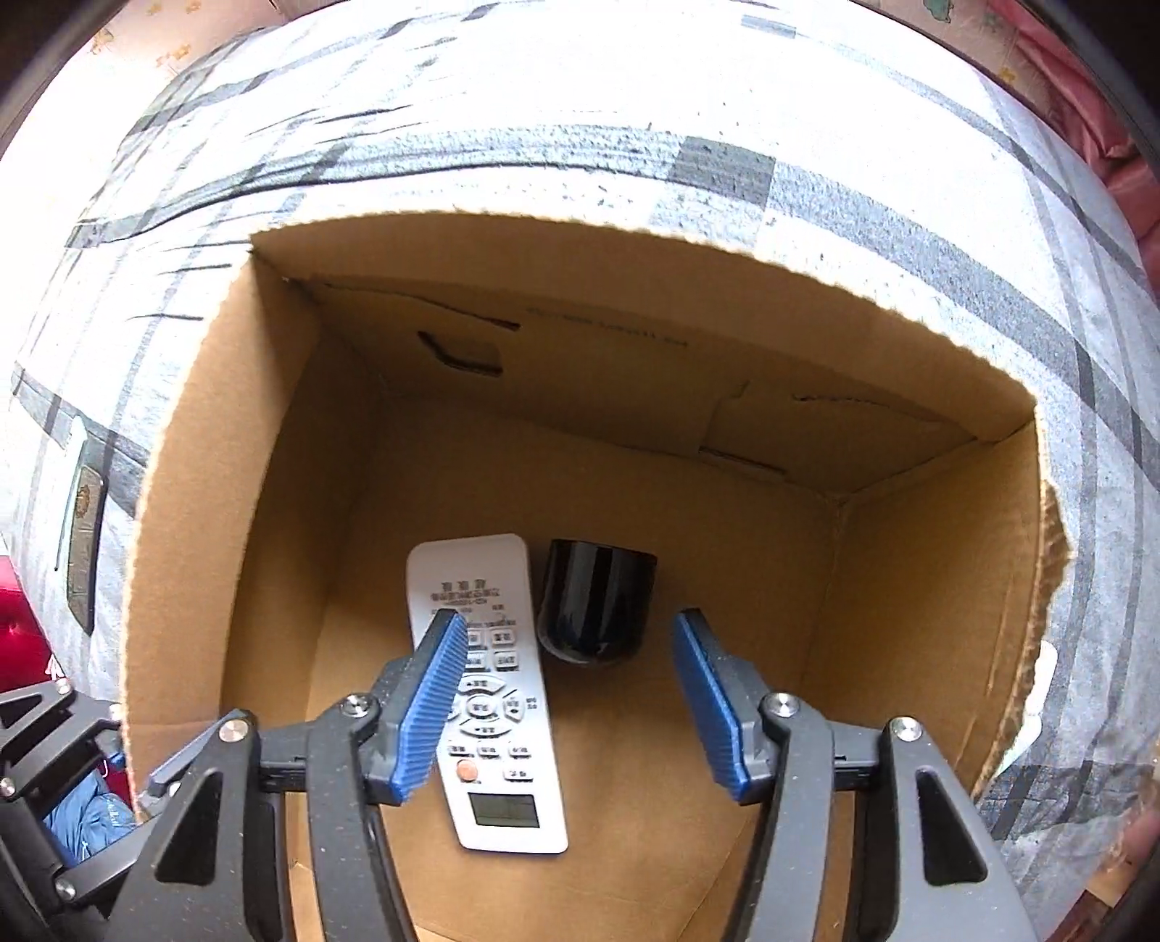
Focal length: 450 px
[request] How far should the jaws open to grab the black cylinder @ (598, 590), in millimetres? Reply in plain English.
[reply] The estimated width of the black cylinder @ (598, 590) is 35mm.
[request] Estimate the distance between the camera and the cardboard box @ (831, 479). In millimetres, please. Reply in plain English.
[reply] The image puts the cardboard box @ (831, 479) at a depth of 147mm.
